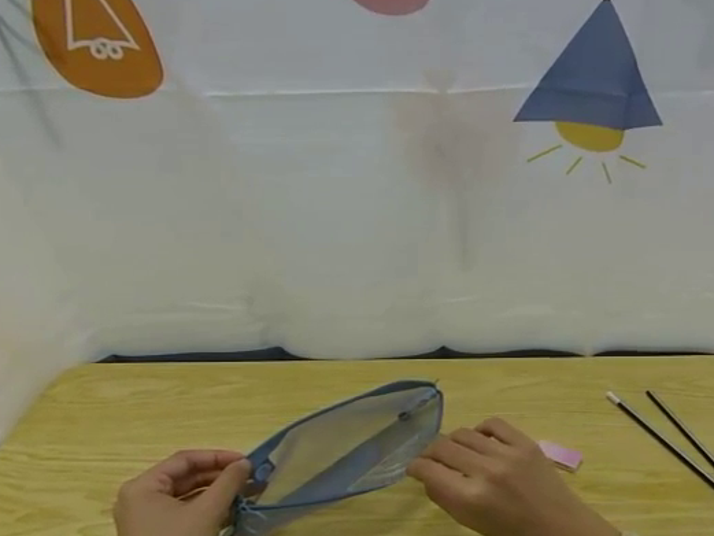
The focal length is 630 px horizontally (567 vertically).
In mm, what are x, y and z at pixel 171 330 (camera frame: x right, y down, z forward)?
(-206, 84, 784)

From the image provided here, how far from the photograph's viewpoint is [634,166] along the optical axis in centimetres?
56.7

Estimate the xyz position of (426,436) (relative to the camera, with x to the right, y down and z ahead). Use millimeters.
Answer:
(57, 160, 529)

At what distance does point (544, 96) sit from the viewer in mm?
559

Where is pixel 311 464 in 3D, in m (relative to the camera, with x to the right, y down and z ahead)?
(-0.044, 0.207, 0.600)

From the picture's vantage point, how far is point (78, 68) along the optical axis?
626 mm

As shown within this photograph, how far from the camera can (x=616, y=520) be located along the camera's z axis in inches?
19.24

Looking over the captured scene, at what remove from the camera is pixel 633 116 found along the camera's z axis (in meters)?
0.541

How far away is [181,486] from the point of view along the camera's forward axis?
46.9 cm

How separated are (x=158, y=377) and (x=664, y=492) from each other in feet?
1.843

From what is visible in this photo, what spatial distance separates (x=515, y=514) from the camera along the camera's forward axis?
1.212 feet

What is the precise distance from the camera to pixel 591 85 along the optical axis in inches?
21.21

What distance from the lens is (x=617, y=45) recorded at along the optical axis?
51.2 cm
